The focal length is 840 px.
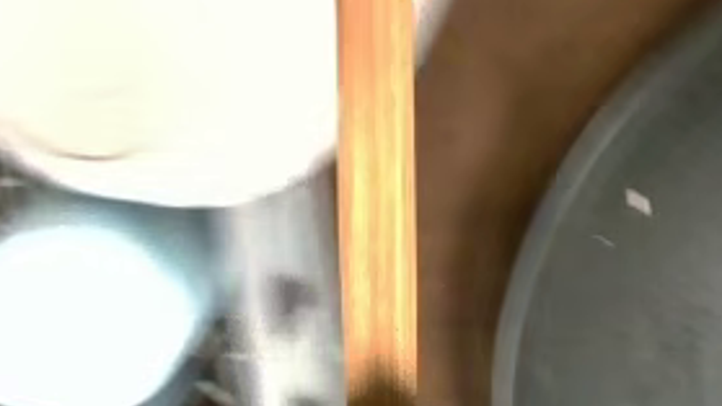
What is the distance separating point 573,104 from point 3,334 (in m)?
0.196

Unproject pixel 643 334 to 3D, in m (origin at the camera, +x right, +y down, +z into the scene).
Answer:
(0.105, 0.049, 0.312)

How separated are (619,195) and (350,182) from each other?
0.234 m

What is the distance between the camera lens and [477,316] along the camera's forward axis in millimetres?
321

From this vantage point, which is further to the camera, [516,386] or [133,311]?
[516,386]

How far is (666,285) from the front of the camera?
306mm

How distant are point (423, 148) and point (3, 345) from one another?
153 millimetres

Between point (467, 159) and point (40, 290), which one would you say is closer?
point (40, 290)

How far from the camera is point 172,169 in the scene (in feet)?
0.638

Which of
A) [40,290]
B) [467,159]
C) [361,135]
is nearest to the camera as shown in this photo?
[361,135]

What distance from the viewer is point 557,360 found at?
31.8 cm

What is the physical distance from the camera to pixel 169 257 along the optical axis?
227mm

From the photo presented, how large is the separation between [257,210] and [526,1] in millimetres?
120

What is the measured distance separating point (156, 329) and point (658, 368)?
0.190m

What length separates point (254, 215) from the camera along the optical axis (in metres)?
0.253

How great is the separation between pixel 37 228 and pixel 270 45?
87 millimetres

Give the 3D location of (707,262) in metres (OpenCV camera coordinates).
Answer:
(0.126, 0.021, 0.302)

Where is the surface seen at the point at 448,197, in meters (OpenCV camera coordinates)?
(0.033, -0.002, 0.310)

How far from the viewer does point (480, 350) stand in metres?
0.324

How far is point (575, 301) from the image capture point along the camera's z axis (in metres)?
0.311

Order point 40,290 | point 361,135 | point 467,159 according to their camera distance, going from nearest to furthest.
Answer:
point 361,135, point 40,290, point 467,159

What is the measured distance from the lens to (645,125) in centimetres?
29.1

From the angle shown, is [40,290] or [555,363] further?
[555,363]
